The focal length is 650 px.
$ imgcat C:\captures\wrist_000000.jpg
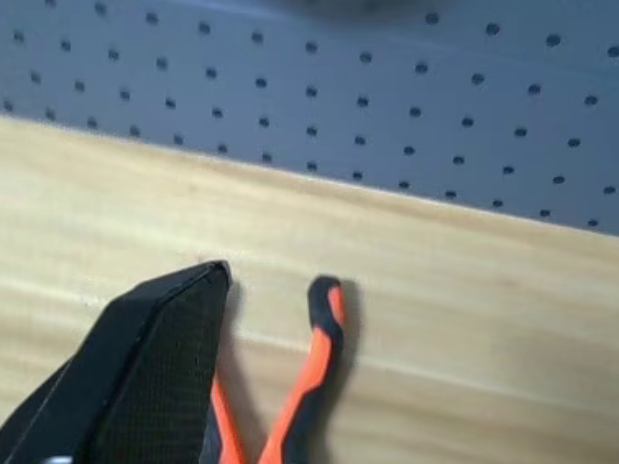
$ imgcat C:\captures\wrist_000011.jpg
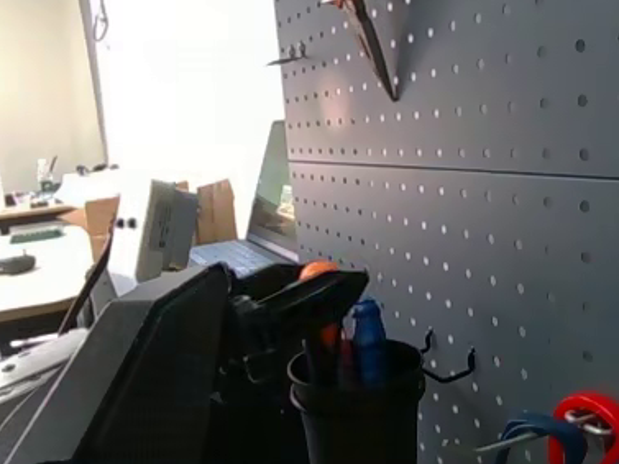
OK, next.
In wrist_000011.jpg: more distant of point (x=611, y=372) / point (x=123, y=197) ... Point (x=123, y=197).
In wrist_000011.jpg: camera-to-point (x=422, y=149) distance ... 42.7cm.
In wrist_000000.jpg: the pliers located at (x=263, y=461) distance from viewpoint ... 25.5cm.
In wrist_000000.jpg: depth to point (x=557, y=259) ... 32.3cm.
